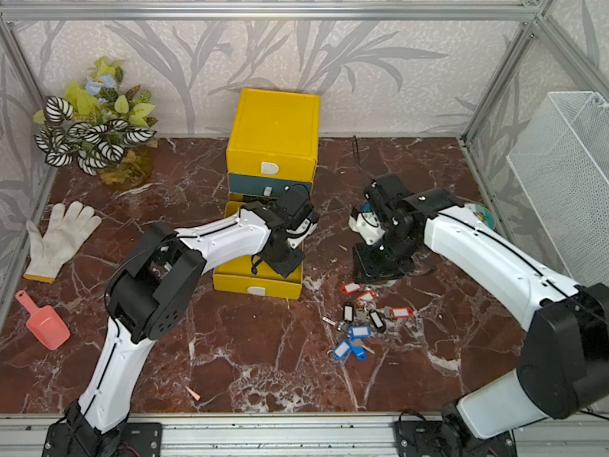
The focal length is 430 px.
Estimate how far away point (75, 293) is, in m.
0.937
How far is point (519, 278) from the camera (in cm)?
48.8
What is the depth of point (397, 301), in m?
0.927
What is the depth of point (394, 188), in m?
0.708
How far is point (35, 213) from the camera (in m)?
1.123
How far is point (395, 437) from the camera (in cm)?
75.2
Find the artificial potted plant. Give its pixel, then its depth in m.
(103, 126), 0.880 m
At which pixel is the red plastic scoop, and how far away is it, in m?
(44, 322), 0.889 m
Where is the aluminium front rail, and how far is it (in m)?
(549, 446), 0.764 m
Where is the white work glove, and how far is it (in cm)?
(69, 226), 103.8 cm
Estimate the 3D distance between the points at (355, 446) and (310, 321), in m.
0.228
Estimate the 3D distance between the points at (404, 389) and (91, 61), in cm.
99.9
